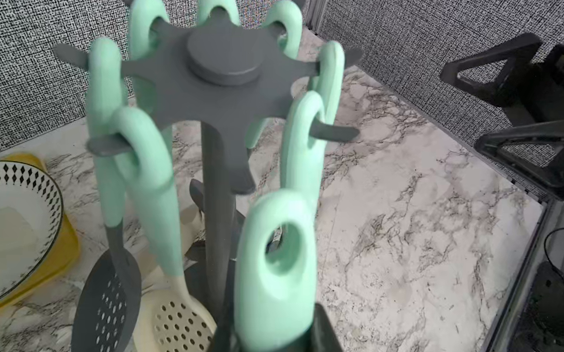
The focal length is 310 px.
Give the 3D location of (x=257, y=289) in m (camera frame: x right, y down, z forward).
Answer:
(-0.006, 0.023, 0.071)

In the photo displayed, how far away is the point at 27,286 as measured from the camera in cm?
39.6

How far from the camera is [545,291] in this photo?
0.52 m

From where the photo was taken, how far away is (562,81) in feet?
0.81

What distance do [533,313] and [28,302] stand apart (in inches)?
28.35

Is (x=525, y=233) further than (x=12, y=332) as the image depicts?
Yes

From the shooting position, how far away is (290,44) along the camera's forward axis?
4.95 inches

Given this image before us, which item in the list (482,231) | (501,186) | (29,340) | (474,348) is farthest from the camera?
(501,186)

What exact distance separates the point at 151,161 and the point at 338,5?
0.89 meters

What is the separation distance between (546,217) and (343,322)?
49.6 centimetres

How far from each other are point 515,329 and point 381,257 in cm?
21.4

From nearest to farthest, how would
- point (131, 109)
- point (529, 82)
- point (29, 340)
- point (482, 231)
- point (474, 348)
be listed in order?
point (131, 109) → point (529, 82) → point (29, 340) → point (474, 348) → point (482, 231)

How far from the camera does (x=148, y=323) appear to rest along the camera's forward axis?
306mm

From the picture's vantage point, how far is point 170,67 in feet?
0.32

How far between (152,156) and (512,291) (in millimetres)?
649

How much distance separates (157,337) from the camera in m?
0.31

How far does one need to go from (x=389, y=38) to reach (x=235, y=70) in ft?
2.65

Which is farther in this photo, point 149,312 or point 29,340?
point 29,340

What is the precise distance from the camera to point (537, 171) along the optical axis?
23.9 cm

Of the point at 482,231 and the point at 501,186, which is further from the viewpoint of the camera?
the point at 501,186

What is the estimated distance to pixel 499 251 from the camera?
590mm

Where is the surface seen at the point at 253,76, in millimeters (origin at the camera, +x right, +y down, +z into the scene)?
(-10, -32, 102)

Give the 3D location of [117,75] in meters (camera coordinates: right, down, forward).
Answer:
(-0.051, -0.029, 0.091)
